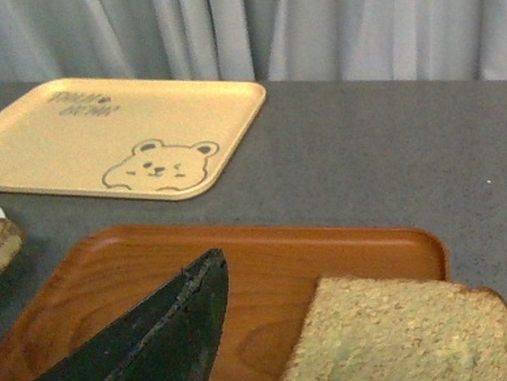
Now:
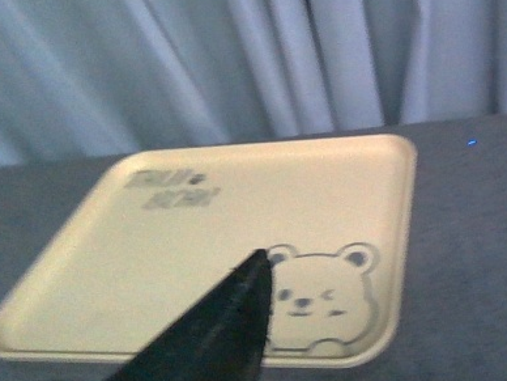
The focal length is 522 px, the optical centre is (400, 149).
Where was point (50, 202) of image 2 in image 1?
out of view
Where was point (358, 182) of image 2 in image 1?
[222, 110]
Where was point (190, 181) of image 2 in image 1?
[98, 101]
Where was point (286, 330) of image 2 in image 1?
[143, 182]
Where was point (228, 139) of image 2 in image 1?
[135, 78]
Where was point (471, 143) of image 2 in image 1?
[310, 94]
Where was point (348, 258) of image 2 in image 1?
[198, 149]
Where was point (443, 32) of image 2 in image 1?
[298, 13]
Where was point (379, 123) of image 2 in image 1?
[251, 78]
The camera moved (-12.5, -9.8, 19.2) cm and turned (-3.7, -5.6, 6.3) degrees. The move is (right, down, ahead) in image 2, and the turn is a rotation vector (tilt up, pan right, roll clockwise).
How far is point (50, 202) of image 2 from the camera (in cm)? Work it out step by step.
Same point in image 1: out of view, so can't triangulate
Depth by eye ≈ 52.1 cm
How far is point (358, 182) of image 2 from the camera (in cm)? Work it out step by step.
Same point in image 1: (222, 110)
Lens distortion: small
Corrected for the turn = (222, 110) rotated by (3.7, 5.6, -6.3) degrees = (271, 94)
Parallax in y = 94 - 182 = -88 px
Pixels from centre = 94 - 149 = -55 px
Depth = (focal length × move down - pixels from centre × move ahead) / parallax = (522 × (-9.8) - (-55) × 19.2) / (-88) = (-5115.6 - (-1056)) / (-88) = -4059.6 / (-88) = 46.1 cm
